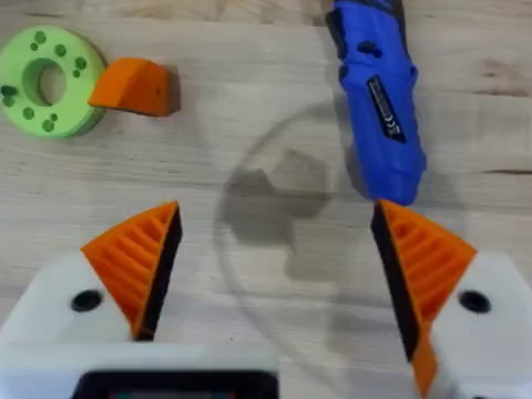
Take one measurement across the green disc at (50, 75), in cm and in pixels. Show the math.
Actual span ≈ 8.6 cm
Edges: (50, 27), (50, 136)
Apparent span = 136 − 27 = 109 px
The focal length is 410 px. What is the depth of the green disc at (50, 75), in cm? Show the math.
Depth = focal length × actual span ÷ apparent span = 410 × 8.6 ÷ 109 = 32.3 cm
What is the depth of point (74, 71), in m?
0.319
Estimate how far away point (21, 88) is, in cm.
32.5
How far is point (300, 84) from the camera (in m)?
0.326
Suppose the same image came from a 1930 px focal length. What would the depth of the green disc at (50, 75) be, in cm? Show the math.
Depth = focal length × actual span ÷ apparent span = 1930 × 8.6 ÷ 109 = 152.3 cm
